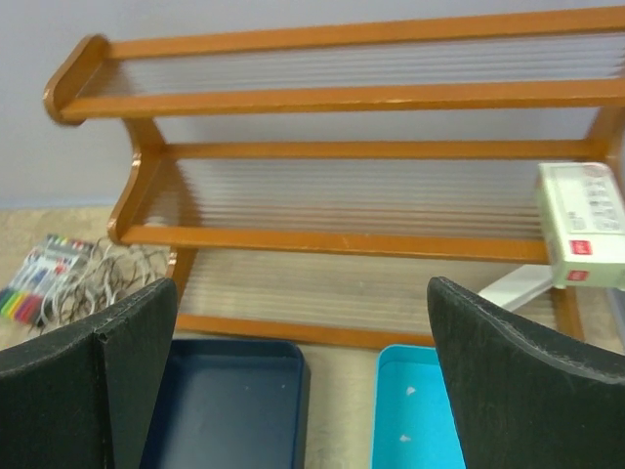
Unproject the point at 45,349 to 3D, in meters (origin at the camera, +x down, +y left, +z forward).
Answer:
(0.023, 0.053, 0.082)

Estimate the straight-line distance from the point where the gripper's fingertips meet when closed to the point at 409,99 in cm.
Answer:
20.3

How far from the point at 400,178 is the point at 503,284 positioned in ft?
0.527

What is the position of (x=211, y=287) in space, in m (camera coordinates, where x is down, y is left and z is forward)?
(0.073, 0.139, 0.579)

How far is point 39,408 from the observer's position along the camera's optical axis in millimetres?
71

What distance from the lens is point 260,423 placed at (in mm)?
468

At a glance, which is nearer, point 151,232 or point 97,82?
point 97,82

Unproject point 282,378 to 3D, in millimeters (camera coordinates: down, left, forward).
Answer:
(168, 35, 492)

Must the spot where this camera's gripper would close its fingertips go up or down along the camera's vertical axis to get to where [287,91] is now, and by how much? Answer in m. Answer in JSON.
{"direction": "up", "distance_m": 0.128}

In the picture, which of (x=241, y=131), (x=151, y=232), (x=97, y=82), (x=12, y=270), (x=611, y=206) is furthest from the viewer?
(x=12, y=270)

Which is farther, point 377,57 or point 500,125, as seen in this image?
point 500,125

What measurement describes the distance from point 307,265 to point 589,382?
1.695 ft

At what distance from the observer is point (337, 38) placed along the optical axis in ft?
1.186

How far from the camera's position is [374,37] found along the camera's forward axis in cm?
35.3

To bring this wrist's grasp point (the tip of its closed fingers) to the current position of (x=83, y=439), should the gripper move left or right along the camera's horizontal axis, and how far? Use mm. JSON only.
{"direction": "left", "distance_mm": 43}

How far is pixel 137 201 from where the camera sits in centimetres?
47.0

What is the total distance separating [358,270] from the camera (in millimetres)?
563

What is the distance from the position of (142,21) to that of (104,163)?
0.856 feet

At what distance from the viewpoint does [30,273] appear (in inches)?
24.79

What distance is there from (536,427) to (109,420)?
3.60 inches

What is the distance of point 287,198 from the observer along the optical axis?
1.666 ft

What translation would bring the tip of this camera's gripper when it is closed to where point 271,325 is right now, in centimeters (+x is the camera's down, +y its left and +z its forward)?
(9.3, 4.5, 36.2)

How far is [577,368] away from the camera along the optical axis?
0.070 metres

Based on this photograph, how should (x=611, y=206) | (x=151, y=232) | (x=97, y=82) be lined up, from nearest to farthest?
1. (x=611, y=206)
2. (x=97, y=82)
3. (x=151, y=232)

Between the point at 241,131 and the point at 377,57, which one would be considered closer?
the point at 377,57

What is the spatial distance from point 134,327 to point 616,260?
337 millimetres

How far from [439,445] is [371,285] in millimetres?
197
